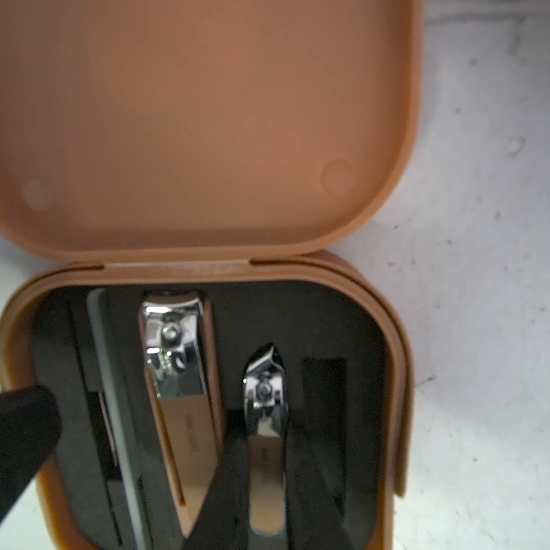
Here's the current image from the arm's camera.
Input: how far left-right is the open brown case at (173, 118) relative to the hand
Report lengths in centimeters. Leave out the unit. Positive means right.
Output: -2.3
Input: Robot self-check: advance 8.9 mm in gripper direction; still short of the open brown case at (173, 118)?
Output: Yes
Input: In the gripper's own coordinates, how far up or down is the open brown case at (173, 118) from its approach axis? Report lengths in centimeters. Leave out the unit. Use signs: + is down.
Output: -8.5
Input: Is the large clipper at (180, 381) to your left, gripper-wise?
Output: Yes
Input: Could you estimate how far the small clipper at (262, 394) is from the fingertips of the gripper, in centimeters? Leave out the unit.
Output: 2.2
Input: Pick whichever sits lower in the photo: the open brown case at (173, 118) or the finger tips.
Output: The finger tips
